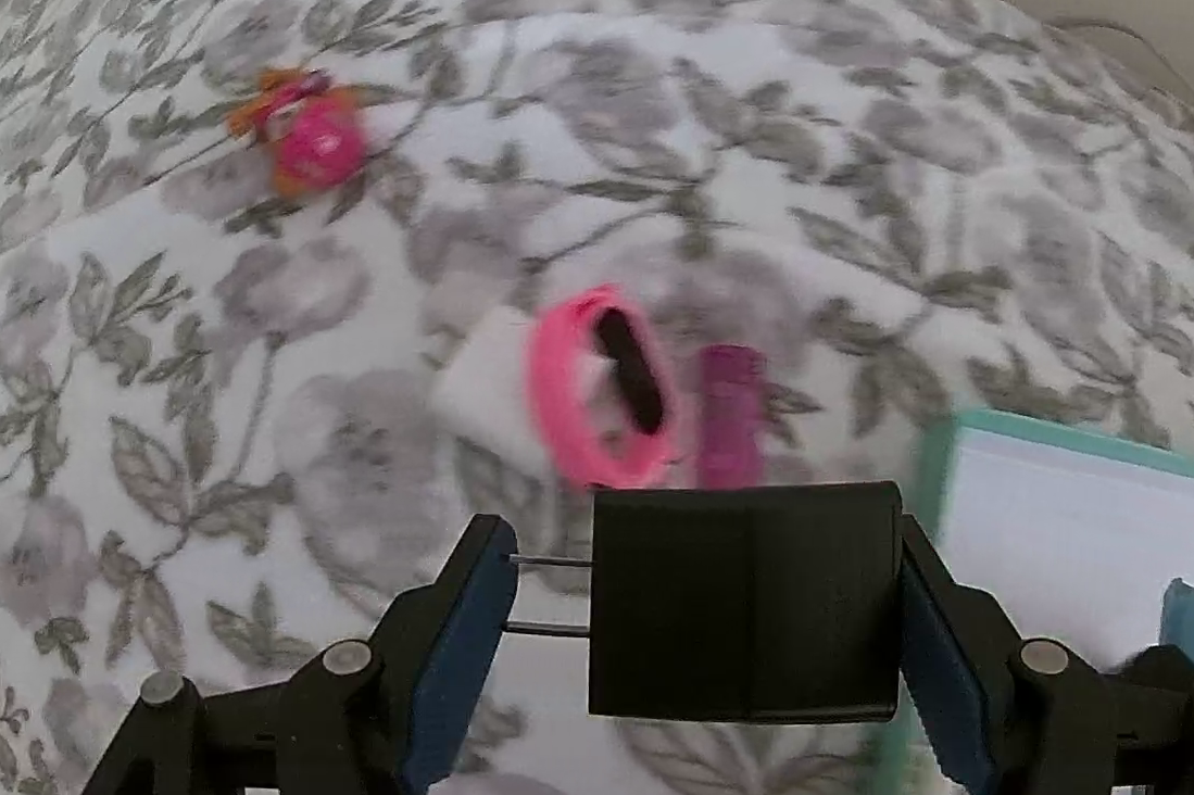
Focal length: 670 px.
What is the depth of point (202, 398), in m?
0.20
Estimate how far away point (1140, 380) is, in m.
0.26
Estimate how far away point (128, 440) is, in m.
0.19
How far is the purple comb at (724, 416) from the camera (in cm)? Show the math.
Physical size ≈ 2.2 cm
Edges: (699, 416), (764, 418)
Apparent size = sqrt((764 - 699)^2 + (418 - 416)^2) = 65 px
Depth = focal length * physical size / apparent size = 670 * 2.2 / 65 = 22.7 cm
